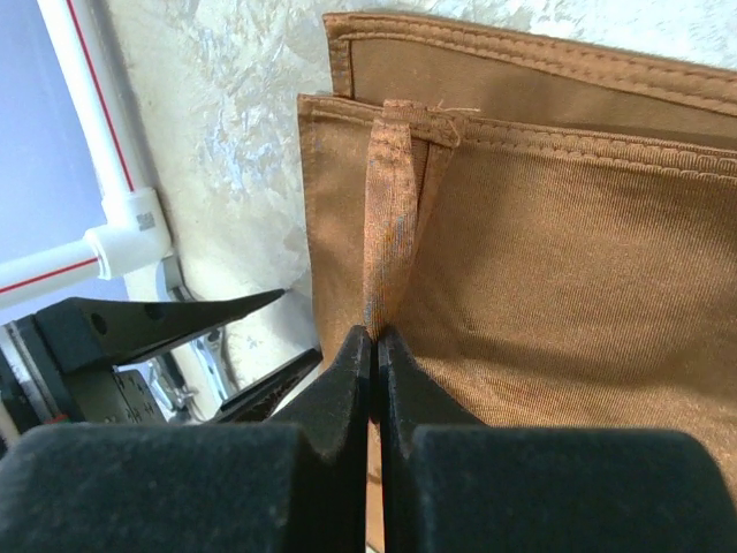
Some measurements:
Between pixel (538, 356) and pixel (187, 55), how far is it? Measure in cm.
21.9
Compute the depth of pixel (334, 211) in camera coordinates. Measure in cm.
21.0
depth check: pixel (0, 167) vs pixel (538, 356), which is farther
pixel (0, 167)
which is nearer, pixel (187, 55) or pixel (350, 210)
pixel (350, 210)
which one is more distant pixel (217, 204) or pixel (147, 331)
pixel (217, 204)
